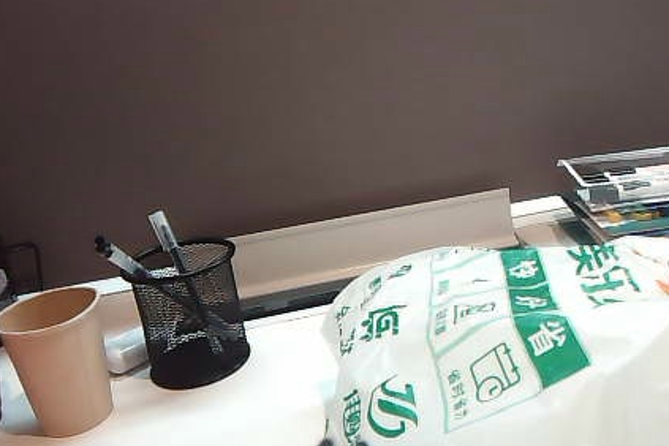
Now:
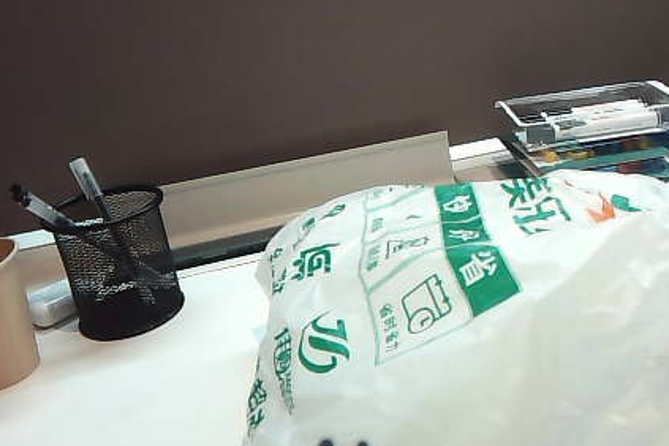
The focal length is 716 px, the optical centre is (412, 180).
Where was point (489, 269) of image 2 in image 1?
[558, 340]
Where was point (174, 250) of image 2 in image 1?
[242, 301]
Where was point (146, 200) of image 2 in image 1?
[218, 252]
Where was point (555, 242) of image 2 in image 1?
[625, 315]
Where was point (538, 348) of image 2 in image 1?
[609, 424]
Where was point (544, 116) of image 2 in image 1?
[607, 176]
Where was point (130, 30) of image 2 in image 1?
[208, 90]
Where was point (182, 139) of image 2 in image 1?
[252, 193]
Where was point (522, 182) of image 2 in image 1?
[589, 249]
